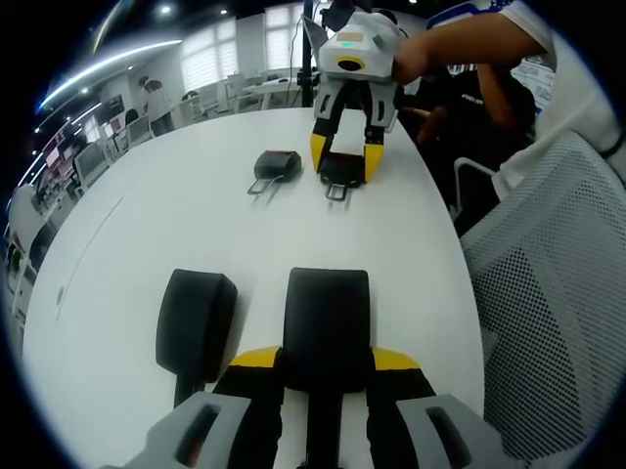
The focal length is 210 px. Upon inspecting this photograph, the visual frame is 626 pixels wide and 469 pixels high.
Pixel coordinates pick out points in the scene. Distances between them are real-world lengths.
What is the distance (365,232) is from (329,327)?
0.11m

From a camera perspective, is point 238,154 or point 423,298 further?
point 238,154

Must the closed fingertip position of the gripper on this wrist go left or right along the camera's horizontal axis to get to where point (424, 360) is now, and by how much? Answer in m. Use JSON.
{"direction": "right", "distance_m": 0.068}

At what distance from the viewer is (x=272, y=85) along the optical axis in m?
1.37

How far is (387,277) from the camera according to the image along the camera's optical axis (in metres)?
0.16

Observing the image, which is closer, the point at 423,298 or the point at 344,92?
the point at 423,298

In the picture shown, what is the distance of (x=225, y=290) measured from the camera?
0.410 ft

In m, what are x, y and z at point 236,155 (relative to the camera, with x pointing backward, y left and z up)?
(-0.305, 0.146, 0.158)

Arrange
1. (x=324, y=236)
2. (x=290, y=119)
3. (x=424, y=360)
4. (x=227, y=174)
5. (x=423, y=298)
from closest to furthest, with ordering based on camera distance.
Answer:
(x=424, y=360) → (x=423, y=298) → (x=324, y=236) → (x=227, y=174) → (x=290, y=119)

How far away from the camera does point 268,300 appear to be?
0.15 m

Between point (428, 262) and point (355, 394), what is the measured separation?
12.6 centimetres

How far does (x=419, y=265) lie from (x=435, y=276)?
0.02m

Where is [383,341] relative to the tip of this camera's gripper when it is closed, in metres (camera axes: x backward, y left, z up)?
(-0.012, -0.039, -0.005)

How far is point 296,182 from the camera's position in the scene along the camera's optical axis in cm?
24.4

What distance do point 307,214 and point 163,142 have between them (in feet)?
2.15

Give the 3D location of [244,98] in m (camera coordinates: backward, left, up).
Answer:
(-1.755, 0.881, 1.701)

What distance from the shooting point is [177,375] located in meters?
0.09

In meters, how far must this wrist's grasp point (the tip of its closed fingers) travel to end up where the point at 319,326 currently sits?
0.02

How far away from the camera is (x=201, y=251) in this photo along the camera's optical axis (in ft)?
0.58

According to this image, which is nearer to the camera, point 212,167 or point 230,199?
point 230,199

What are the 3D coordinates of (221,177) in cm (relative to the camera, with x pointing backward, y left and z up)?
(-26.1, 14.5, 10.3)

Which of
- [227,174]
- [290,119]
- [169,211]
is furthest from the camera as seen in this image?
[290,119]

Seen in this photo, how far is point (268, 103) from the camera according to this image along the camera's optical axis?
1520 millimetres

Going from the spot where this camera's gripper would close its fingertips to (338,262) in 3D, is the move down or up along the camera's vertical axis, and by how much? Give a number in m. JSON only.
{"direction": "up", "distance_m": 0.047}

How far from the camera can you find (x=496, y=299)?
0.14 metres

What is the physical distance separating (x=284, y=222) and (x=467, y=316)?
189mm

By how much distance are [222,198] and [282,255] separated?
0.12m
